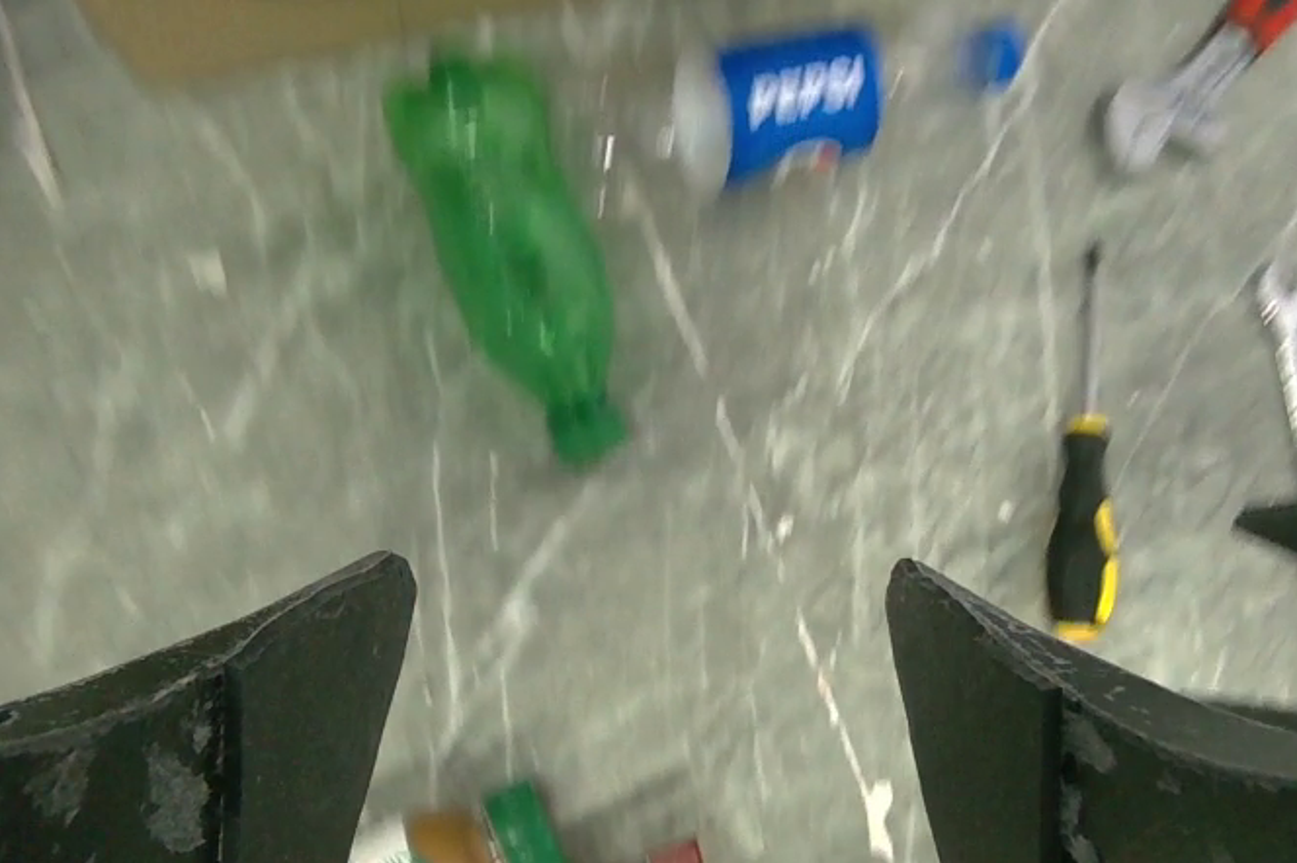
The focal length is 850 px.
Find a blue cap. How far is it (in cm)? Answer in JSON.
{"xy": [997, 43], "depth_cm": 39.9}
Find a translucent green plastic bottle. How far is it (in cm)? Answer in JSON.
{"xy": [467, 122], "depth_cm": 30.7}
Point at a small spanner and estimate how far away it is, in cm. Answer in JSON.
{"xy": [1151, 112], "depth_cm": 43.8}
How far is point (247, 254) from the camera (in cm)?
33.9
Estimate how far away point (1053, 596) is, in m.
0.382
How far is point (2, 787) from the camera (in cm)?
6.0
